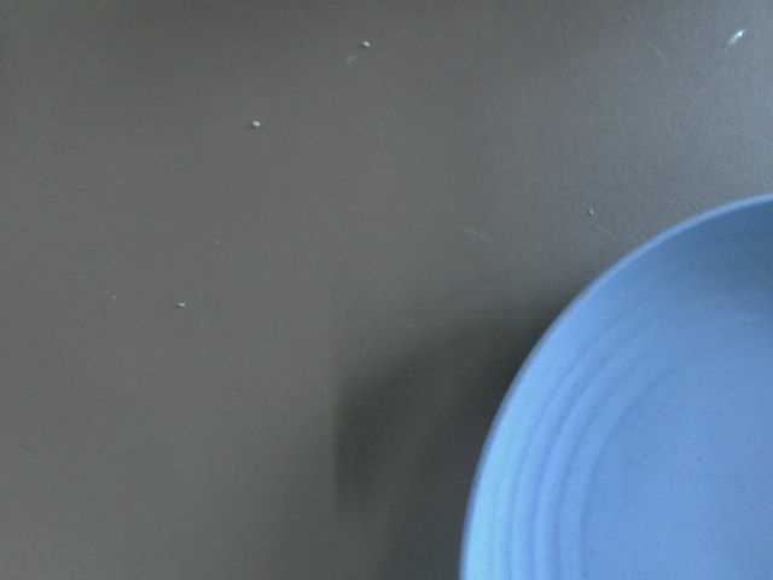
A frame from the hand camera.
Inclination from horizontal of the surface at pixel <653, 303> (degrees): 27
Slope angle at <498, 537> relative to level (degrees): 26
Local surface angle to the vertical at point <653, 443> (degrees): 90
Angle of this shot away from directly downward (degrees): 5
